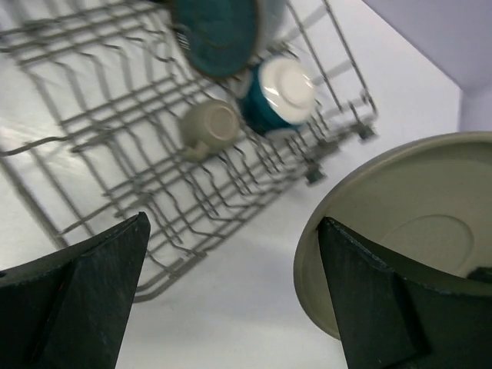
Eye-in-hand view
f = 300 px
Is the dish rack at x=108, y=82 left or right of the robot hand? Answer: left
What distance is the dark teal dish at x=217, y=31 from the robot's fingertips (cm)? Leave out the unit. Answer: 29.2
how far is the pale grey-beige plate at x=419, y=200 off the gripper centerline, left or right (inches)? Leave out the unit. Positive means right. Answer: 3.6
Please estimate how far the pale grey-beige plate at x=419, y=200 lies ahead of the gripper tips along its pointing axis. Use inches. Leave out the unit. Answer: 0.3
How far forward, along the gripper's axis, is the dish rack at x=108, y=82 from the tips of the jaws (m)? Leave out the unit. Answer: 0.233
